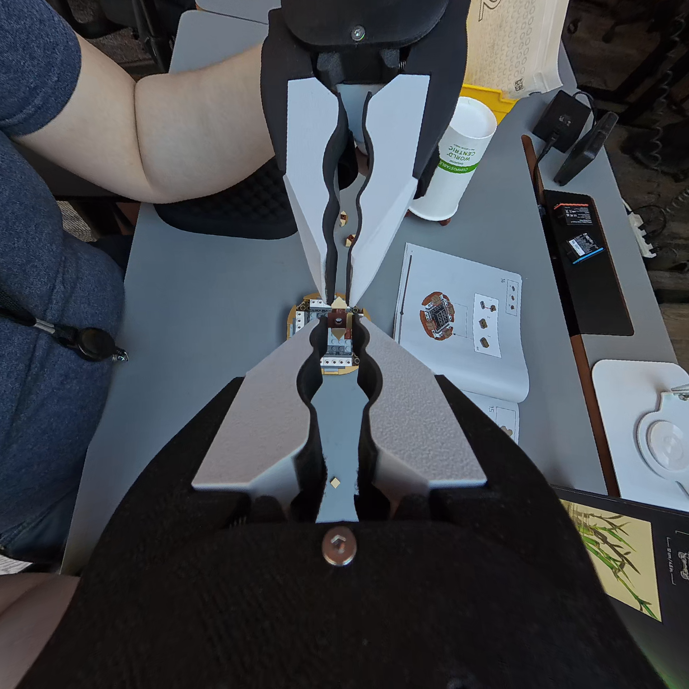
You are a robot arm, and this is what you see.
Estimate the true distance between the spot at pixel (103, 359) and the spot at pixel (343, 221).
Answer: I get 31.2cm.
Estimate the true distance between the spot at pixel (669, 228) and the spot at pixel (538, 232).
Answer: I get 195.5cm.
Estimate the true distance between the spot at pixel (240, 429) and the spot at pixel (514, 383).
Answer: I get 36.7cm.
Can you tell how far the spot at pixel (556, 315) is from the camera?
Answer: The camera is 41.8cm from the spot at pixel (556, 315).
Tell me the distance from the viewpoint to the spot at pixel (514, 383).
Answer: Approximately 35.6cm.
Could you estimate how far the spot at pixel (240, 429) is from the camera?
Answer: Somewhere near 7.7cm.
